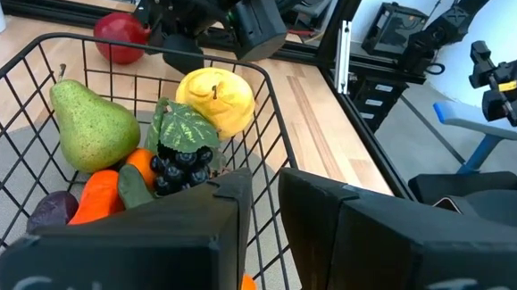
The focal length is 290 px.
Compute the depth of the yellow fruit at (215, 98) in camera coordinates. 0.260 metres
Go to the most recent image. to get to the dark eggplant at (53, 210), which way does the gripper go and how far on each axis left by 0.158 metres / down by 0.080 metres / forward by 0.095 metres
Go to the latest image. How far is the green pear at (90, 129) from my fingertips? 0.198 metres
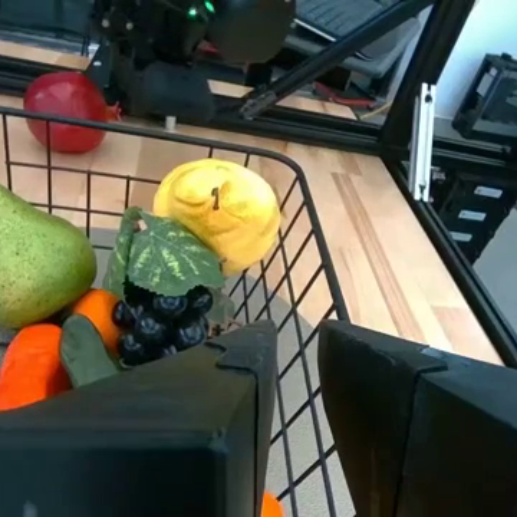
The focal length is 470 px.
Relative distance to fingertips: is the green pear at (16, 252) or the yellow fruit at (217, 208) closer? the yellow fruit
